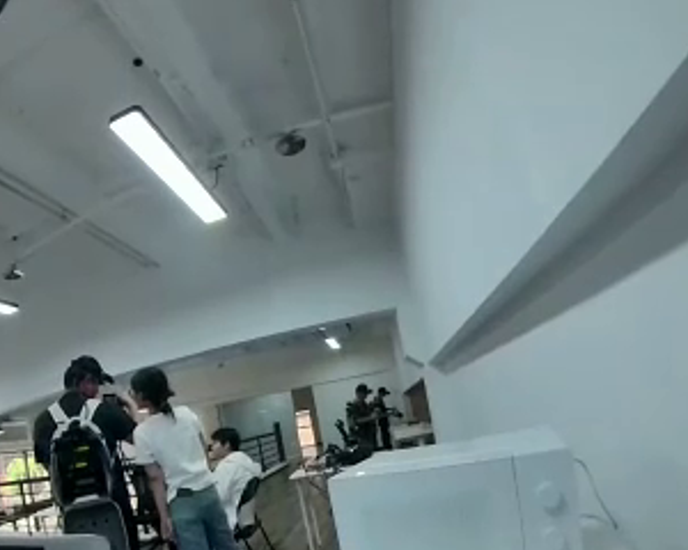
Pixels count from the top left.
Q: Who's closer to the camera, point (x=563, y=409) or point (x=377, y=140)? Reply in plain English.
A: The nearer one is point (x=563, y=409).
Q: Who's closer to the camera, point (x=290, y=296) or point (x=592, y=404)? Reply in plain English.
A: The nearer one is point (x=592, y=404).
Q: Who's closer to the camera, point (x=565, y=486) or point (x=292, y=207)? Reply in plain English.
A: The nearer one is point (x=565, y=486).
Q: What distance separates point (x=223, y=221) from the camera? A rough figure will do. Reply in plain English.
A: 11 feet or so.
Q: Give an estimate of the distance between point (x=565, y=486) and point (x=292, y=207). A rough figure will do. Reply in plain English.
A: Approximately 10 feet.
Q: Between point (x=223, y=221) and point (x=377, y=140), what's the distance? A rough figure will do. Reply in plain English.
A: approx 5 feet
